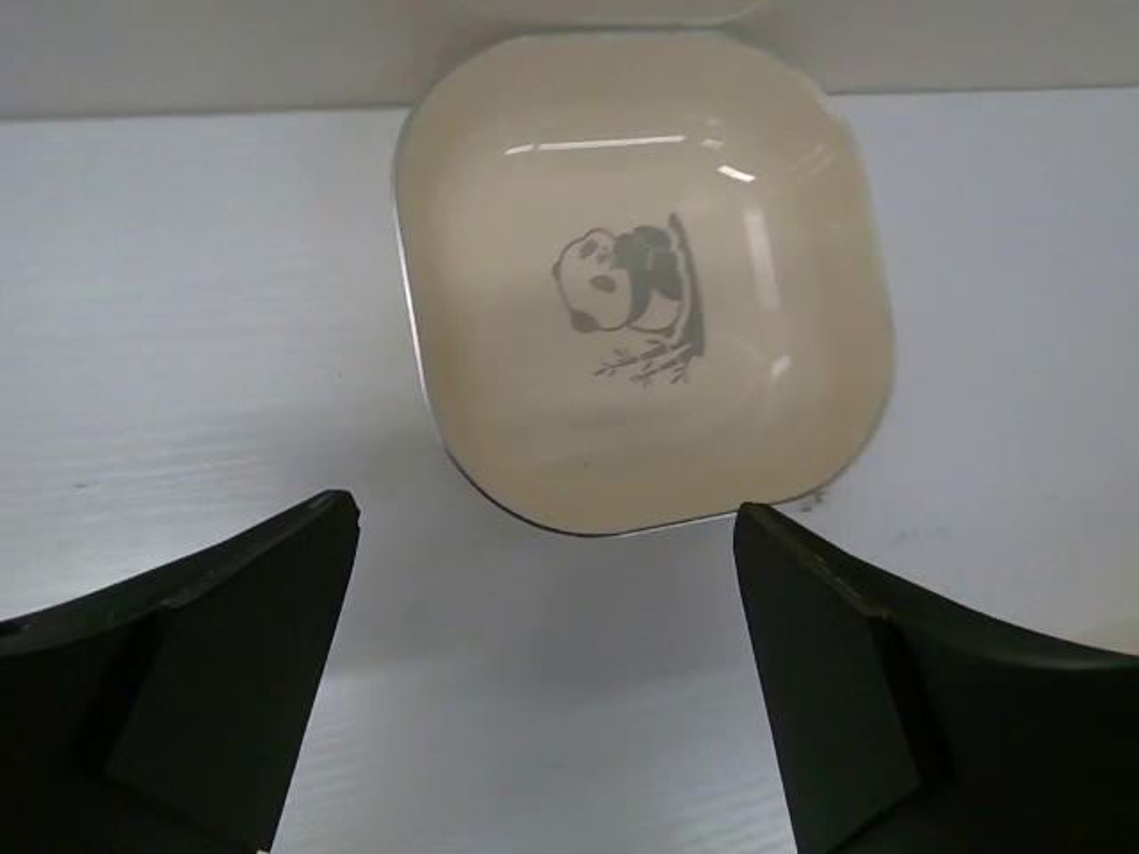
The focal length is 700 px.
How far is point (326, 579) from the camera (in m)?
0.135
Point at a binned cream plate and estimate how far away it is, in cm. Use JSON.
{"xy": [646, 292], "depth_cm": 23.5}
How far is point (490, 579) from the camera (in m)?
0.217
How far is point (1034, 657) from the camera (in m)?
0.064
